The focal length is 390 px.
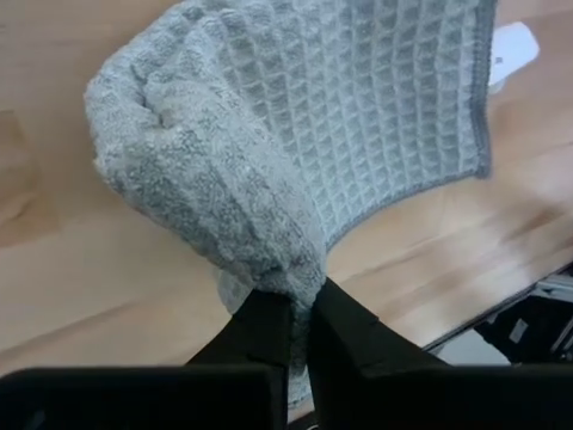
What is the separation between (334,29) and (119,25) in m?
0.067

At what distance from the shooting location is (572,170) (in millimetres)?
327

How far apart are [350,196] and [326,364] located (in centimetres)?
8.9

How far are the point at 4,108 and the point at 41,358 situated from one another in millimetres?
105

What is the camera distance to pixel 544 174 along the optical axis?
1.004 feet

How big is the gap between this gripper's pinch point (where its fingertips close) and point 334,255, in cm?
11.2

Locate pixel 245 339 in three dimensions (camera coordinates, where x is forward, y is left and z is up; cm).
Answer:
(6.6, 0.7, -2.2)

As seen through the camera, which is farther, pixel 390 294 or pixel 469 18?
pixel 390 294

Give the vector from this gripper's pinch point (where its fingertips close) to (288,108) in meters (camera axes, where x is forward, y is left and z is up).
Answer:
(0.020, 0.001, 0.056)

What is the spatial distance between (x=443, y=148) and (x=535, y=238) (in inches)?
10.59

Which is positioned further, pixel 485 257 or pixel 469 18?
pixel 485 257

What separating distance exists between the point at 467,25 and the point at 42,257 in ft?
0.558

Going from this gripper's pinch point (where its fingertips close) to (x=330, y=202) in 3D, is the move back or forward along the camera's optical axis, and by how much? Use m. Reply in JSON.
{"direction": "forward", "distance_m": 0.041}

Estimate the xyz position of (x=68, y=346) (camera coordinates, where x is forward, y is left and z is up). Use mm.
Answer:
(155, 92, -56)

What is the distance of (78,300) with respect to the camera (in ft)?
0.481

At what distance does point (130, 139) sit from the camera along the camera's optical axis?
8.7cm

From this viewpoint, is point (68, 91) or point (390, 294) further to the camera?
point (390, 294)

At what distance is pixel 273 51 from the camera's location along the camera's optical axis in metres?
0.120

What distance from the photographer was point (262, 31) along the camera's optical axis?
11.6cm

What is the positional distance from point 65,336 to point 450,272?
270mm

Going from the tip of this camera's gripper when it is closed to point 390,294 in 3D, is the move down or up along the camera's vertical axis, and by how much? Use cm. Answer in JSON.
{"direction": "down", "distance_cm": 3.6}

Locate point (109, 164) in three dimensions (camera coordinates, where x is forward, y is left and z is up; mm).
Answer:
(86, 41, 12)

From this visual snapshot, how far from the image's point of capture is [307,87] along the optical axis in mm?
131

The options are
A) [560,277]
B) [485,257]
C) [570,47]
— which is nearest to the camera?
[570,47]

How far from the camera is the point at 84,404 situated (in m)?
0.035

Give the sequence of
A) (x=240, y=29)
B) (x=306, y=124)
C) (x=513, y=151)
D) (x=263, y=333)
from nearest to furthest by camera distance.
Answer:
(x=263, y=333) → (x=240, y=29) → (x=306, y=124) → (x=513, y=151)

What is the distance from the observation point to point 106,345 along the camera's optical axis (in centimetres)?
16.6
